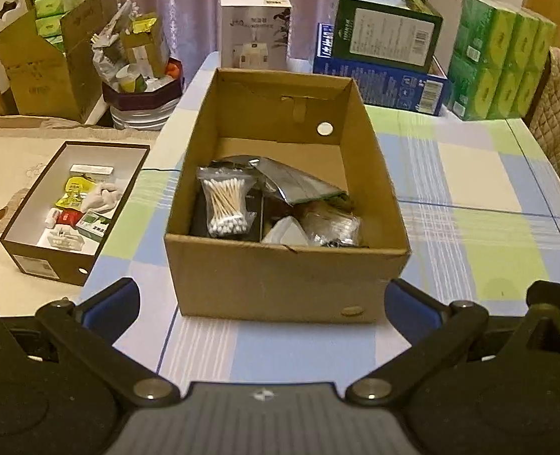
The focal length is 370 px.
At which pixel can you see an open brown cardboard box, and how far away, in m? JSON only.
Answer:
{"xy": [288, 275], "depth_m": 0.325}

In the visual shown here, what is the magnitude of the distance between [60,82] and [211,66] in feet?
2.02

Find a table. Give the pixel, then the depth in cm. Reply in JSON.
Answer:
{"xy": [463, 184], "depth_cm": 58.4}

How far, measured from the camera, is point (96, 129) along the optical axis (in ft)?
3.39

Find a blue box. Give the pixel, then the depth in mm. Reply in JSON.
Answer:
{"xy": [381, 83], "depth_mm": 684}

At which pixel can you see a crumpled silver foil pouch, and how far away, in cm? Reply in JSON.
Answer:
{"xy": [293, 184], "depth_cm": 41.6}

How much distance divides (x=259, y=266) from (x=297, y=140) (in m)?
0.34

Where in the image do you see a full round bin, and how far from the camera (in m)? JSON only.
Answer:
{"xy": [142, 84], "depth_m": 1.126}

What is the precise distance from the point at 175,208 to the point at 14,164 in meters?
0.93

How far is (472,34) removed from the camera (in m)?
0.61

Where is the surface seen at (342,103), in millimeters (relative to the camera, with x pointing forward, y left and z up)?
(554, -99, 191)

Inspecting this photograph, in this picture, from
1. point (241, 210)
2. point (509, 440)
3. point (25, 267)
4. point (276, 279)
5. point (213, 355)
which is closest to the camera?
point (509, 440)

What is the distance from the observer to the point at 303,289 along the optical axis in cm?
34.2

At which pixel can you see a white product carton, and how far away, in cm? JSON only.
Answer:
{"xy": [254, 29], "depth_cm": 63.1}

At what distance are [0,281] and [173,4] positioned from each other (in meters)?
1.43

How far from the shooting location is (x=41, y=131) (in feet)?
3.36

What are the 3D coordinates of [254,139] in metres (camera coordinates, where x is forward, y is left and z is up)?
(0.609, 0.042, 0.146)

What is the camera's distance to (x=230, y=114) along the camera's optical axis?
575 millimetres

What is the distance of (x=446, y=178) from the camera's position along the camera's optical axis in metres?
0.59

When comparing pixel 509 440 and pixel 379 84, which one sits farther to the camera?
pixel 379 84

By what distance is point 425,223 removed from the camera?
519mm

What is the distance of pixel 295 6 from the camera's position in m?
1.46

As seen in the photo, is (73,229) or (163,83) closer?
(73,229)
